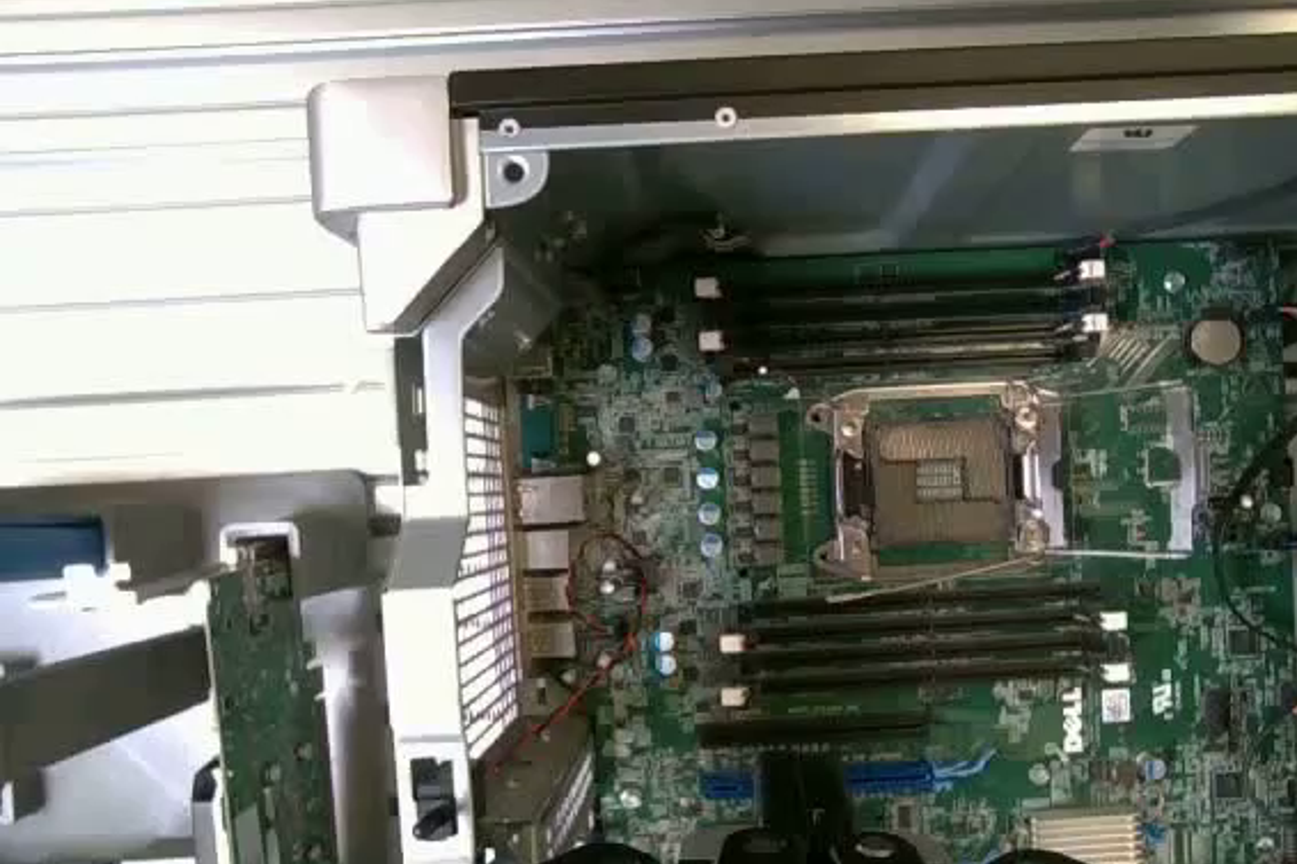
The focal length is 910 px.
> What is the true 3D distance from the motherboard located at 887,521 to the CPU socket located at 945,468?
0.031 m
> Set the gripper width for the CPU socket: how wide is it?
0.086 m
